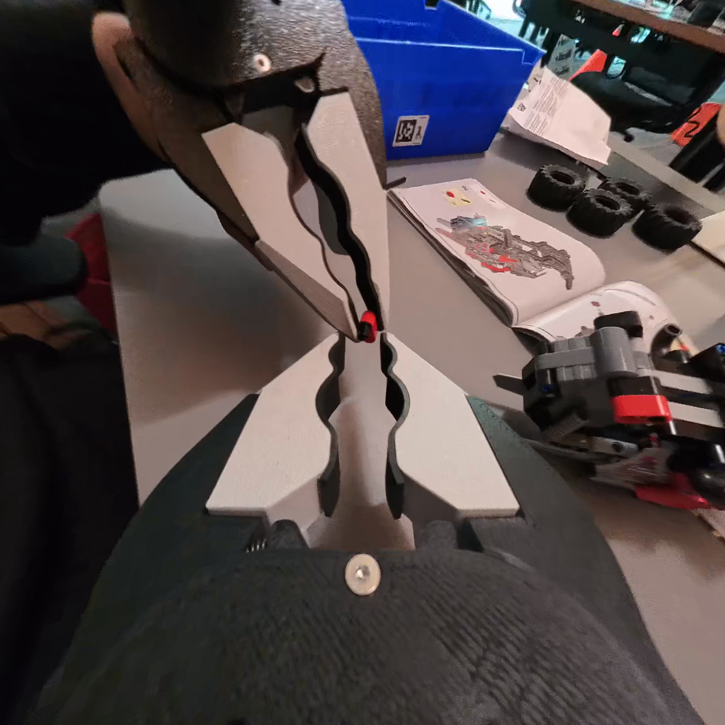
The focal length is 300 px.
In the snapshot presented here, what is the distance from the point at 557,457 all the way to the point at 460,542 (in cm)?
16.1

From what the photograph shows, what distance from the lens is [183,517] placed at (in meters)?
0.06

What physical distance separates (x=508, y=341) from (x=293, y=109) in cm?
19.9

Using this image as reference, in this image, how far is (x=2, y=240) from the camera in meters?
0.23

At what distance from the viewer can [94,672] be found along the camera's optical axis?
4.2 cm

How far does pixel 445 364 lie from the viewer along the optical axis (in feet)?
0.71

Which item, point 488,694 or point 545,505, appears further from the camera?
point 545,505

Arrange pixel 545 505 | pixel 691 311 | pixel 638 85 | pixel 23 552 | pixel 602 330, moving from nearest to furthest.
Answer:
pixel 545 505, pixel 602 330, pixel 23 552, pixel 691 311, pixel 638 85

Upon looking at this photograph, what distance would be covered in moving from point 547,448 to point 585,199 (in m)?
0.30

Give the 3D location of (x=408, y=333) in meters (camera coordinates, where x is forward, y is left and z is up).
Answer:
(0.226, -0.034, 0.021)

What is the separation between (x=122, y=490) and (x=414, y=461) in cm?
22.7

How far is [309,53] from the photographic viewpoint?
0.390ft

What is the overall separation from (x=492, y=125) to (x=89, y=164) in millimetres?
422

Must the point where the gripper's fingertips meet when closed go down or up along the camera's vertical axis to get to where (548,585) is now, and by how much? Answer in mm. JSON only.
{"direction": "down", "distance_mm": 52}

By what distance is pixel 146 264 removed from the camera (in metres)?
0.23

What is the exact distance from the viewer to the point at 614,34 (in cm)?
133.7

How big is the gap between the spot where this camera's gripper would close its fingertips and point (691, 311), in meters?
0.34

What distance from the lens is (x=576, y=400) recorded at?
0.445 ft

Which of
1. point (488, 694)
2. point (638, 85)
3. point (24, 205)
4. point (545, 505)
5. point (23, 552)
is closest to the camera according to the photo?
point (488, 694)

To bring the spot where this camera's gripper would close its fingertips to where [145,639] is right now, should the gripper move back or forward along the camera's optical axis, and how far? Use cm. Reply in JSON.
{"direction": "back", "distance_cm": 11.0}

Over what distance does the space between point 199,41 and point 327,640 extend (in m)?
0.17

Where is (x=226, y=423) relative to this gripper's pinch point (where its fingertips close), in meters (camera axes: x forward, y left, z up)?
(-0.070, 0.037, -0.031)

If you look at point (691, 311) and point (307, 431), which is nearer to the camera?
point (307, 431)

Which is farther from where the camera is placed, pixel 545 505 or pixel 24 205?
pixel 24 205

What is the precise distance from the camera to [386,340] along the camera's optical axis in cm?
12.4

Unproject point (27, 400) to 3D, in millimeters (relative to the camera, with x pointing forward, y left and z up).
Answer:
(212, 233, -26)

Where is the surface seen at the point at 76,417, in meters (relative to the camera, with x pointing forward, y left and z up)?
(0.225, 0.212, -0.041)
